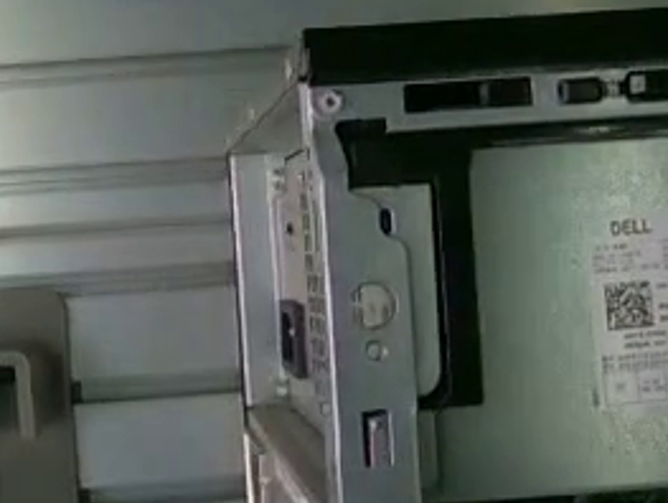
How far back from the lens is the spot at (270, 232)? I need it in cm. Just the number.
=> 36.3
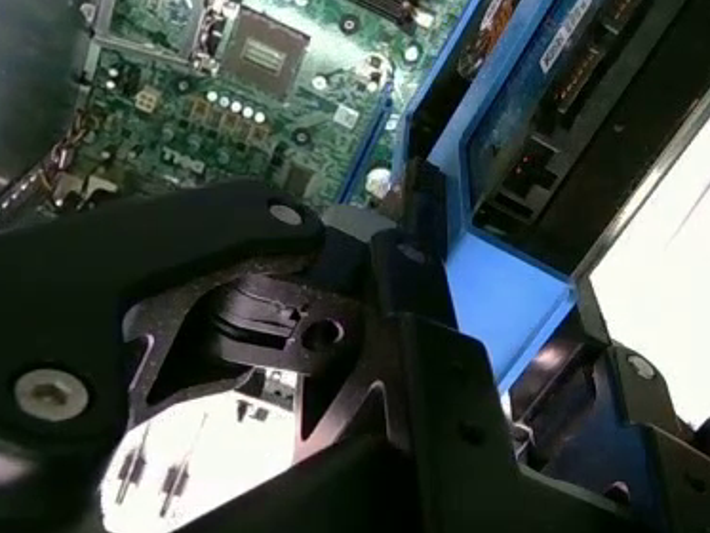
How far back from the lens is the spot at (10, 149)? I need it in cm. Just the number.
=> 40.8
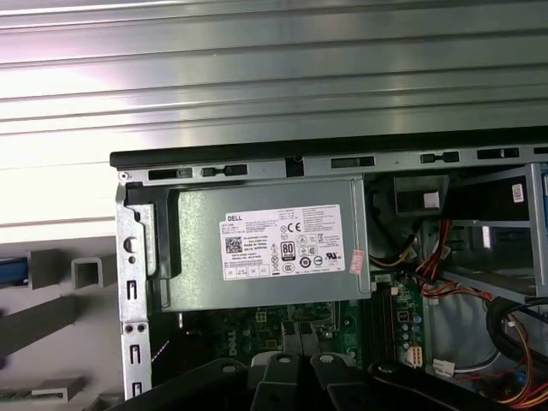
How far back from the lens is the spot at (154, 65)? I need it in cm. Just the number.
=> 38.0
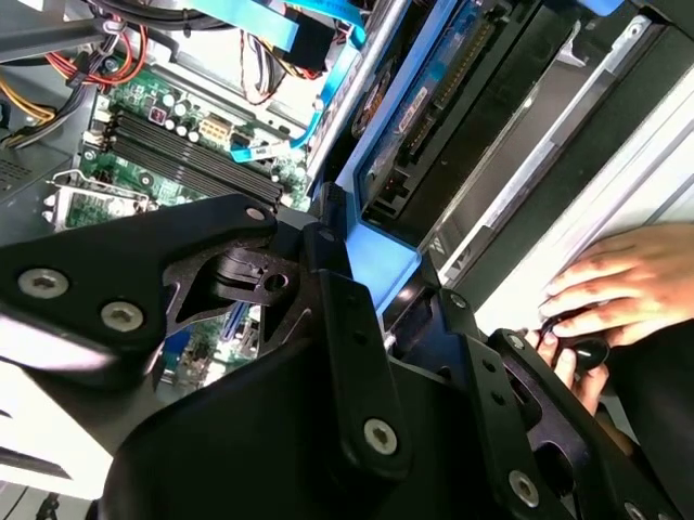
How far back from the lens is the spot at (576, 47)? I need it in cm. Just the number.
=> 16.3
